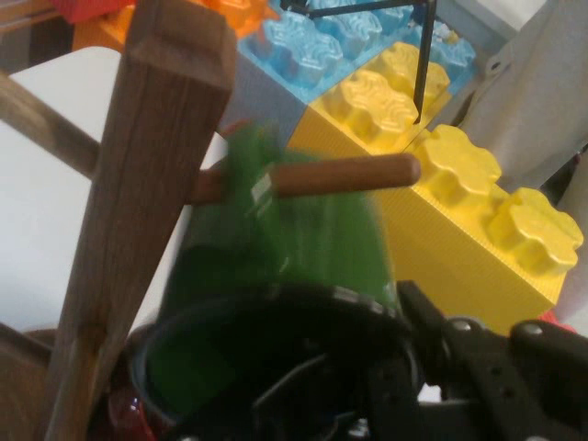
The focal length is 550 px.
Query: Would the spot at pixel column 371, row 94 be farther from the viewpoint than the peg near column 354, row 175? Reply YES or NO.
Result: YES
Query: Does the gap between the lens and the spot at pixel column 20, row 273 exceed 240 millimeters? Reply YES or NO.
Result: YES
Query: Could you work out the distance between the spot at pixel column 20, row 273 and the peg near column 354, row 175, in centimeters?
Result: 33.2 centimeters
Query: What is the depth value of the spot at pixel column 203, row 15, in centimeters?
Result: 11.8 centimeters
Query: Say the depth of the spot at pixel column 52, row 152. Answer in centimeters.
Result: 13.6 centimeters
